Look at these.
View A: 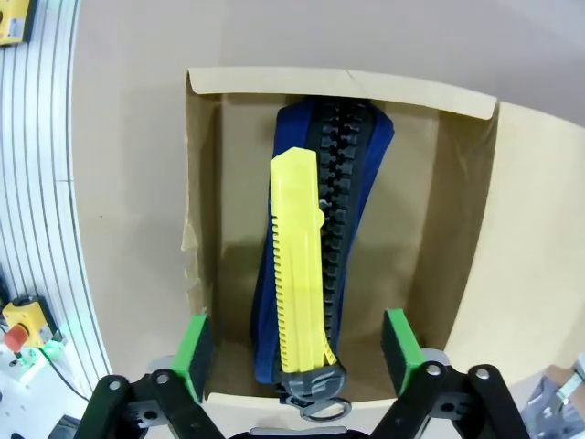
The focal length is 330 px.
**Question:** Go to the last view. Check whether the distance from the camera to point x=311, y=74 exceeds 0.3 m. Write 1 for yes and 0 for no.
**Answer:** 0

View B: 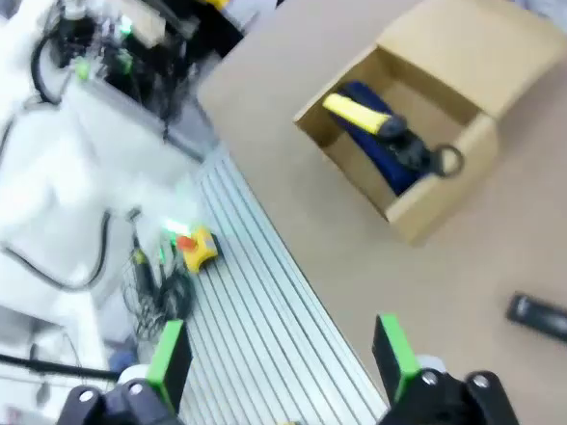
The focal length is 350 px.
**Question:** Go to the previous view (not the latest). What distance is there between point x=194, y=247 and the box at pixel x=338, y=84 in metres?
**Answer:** Around 0.129 m.

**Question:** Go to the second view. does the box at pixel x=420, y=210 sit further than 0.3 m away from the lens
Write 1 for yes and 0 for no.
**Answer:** 1

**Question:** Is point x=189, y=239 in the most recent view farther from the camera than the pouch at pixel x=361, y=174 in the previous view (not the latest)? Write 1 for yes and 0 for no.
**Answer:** 1

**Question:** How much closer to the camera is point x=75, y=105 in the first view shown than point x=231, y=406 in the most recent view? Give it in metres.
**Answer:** 0.427 m.

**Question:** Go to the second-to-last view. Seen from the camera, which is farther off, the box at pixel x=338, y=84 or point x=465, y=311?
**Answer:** Point x=465, y=311.

